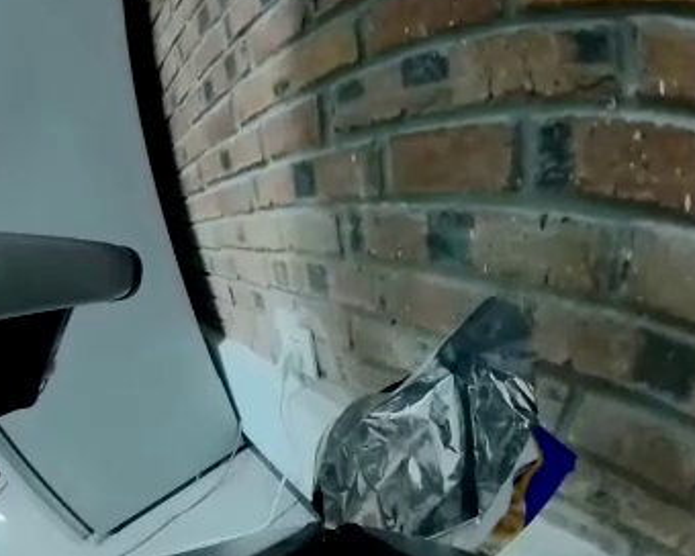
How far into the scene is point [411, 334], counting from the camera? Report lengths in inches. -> 11.9 inches
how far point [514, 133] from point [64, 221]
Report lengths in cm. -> 69.0 centimeters
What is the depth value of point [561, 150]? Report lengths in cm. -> 17.3 centimeters
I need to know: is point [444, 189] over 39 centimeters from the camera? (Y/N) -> N
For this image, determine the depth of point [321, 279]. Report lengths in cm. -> 38.6 centimeters
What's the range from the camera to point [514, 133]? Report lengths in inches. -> 7.5 inches
